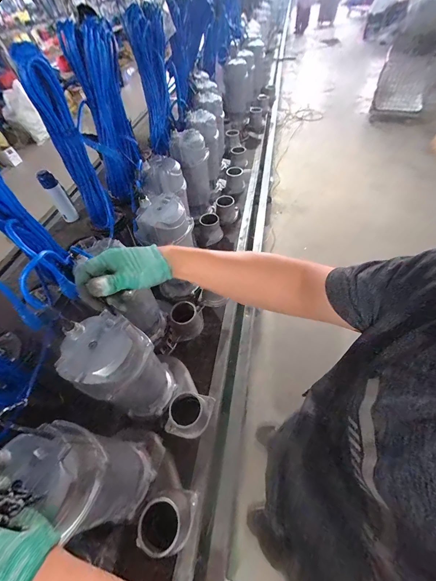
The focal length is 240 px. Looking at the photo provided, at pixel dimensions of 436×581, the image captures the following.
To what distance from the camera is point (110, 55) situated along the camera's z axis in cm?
55.3

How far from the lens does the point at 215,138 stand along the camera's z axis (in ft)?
3.166

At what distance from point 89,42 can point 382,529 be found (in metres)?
0.858

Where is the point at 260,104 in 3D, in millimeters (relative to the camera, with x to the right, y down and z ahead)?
(272, -1186, 1542)

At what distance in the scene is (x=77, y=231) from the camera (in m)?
1.236

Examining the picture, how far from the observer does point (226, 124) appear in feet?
5.185

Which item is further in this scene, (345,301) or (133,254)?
(133,254)

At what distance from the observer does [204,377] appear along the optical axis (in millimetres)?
757

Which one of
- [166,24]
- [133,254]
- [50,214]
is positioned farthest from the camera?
[50,214]

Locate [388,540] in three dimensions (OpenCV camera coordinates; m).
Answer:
(0.133, 0.195, 0.191)

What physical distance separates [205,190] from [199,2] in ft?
3.121

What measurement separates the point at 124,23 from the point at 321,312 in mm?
952

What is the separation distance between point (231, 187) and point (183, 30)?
0.633 metres

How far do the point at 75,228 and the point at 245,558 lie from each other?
1.703 m

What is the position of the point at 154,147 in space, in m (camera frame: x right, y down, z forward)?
(-0.238, -0.534, 0.908)

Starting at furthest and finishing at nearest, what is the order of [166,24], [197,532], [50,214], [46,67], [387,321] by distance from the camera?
[50,214] → [166,24] → [197,532] → [46,67] → [387,321]

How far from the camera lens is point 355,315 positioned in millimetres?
300

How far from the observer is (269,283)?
40.9 centimetres

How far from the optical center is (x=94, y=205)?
616mm

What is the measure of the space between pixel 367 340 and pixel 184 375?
1.530ft

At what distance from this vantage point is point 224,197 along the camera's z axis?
36.94 inches

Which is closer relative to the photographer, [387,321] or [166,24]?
[387,321]

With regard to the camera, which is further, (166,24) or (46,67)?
(166,24)
